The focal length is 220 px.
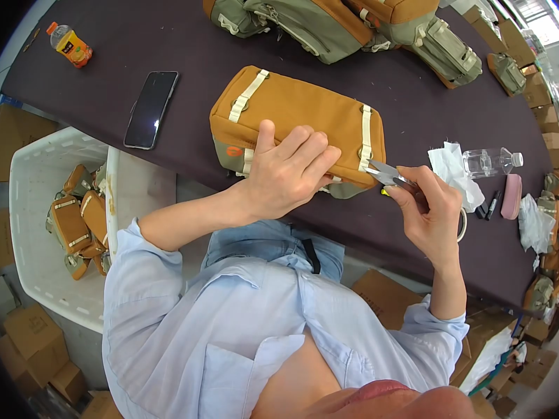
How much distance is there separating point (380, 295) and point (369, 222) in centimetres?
74.7

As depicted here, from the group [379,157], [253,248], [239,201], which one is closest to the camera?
[379,157]

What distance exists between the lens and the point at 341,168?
0.224 metres

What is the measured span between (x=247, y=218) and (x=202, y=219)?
6.0cm

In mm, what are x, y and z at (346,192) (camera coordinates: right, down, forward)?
(94, -24, 291)

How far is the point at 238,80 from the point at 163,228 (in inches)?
8.50

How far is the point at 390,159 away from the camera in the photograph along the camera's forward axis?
37.9 cm

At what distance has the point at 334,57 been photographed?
0.304 metres

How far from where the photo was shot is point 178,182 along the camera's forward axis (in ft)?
3.423

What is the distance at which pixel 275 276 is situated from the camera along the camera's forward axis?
0.889ft

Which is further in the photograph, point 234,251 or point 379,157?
point 234,251

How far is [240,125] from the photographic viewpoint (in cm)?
20.4

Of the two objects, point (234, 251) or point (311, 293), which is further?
point (234, 251)

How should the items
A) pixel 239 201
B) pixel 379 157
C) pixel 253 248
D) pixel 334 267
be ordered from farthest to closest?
pixel 334 267, pixel 253 248, pixel 239 201, pixel 379 157

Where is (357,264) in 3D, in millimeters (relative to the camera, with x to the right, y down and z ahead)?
(459, 329, 1179)

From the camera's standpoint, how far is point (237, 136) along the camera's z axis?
214mm

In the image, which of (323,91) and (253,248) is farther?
(253,248)

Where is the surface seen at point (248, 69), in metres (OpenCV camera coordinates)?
(-0.045, -0.184, 0.238)

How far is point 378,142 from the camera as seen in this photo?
0.766ft

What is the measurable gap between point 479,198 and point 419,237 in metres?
0.372

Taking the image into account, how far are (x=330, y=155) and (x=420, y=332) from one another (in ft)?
1.043

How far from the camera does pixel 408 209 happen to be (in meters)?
0.205

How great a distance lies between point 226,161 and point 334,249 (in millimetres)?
428
